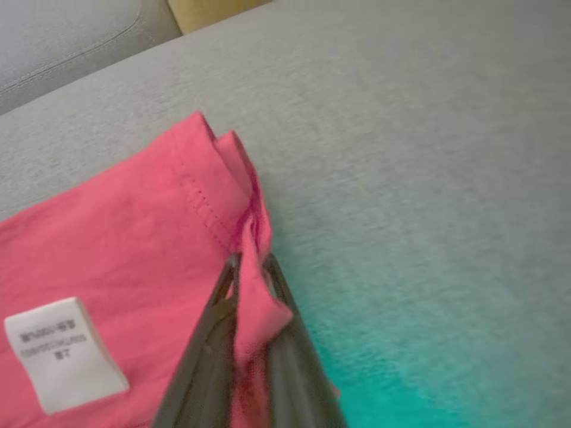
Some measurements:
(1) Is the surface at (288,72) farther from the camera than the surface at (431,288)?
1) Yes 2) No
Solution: 1)
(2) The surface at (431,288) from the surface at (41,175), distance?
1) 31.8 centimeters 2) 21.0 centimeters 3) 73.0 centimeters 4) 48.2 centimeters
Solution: 2)
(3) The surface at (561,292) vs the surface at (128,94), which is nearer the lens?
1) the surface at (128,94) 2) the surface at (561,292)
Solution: 2)
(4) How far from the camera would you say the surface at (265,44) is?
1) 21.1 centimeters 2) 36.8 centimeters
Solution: 1)
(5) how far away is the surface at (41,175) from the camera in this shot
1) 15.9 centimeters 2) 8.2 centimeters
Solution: 1)
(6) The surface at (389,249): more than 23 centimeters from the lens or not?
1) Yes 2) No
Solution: 2)
